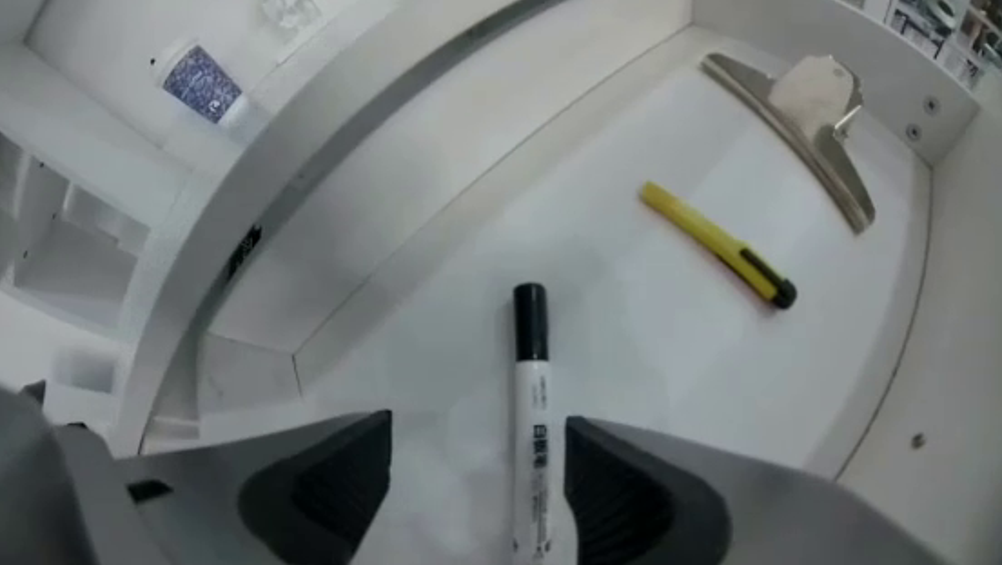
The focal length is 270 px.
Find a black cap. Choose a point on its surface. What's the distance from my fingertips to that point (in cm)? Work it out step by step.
Where the fingertips would meet: at (459, 410), depth: about 10.7 cm
Black cap: at (530, 313), depth: about 12.9 cm
Forward = object depth - fingertip depth = 12.9 - 10.7 = 2.2 cm
Right of the fingertips: about 3.3 cm
Down from the fingertips: about -3.8 cm
Straight-line distance = sqrt(forward^2 + right^2 + down^2) = sqrt(2.2^2 + 3.3^2 + (-3.8)^2) = 5.5 cm
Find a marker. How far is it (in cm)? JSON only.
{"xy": [538, 449], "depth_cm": 10.9}
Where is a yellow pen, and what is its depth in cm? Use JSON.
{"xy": [728, 249], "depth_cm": 10.6}
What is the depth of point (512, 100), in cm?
16.5
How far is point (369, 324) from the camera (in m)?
0.18
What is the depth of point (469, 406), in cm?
13.6
